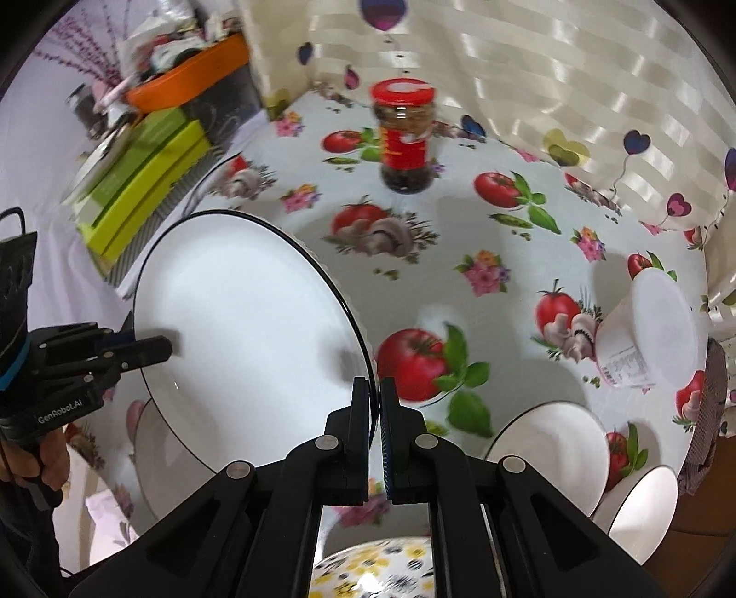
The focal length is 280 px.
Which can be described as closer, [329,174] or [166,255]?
[166,255]

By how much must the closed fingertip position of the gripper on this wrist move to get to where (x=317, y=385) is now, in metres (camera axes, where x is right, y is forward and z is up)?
(-0.028, 0.017, -0.002)

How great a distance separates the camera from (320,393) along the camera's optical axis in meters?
0.146

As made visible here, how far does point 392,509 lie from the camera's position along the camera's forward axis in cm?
20.3

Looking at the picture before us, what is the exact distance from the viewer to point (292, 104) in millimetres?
376

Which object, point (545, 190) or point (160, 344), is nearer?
point (160, 344)

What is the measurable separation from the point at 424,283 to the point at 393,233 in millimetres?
70

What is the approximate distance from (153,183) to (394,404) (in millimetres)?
498

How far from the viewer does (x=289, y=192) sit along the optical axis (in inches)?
13.88

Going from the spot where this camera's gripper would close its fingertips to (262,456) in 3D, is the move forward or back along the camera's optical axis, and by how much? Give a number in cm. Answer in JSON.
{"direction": "forward", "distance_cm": 2.5}

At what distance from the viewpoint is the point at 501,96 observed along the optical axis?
10.29 inches

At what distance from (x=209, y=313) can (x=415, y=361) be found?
0.574ft

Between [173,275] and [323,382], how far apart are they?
0.387ft

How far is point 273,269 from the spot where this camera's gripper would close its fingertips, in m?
0.078

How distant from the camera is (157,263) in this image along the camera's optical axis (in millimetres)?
140

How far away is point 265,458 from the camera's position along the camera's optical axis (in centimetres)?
15.3

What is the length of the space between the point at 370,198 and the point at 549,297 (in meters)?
0.237

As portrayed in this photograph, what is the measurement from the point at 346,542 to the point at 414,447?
0.685 ft

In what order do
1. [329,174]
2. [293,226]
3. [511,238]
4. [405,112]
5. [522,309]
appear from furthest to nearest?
[329,174] > [293,226] > [511,238] > [522,309] > [405,112]

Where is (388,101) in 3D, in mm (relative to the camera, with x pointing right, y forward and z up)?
(20, 211, 197)

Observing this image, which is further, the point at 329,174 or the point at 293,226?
the point at 329,174

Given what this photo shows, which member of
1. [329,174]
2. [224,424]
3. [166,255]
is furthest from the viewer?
[329,174]

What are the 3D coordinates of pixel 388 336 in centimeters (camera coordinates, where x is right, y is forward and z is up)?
(2.0, 26.2, -2.3)

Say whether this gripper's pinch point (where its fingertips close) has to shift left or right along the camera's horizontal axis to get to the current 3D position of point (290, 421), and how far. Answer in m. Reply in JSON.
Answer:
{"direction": "left", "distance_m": 0.046}

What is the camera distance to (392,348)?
0.845 feet

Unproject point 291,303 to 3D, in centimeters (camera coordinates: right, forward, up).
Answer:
(-3.9, 14.4, 0.5)

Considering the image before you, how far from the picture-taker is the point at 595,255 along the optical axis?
10.48 inches
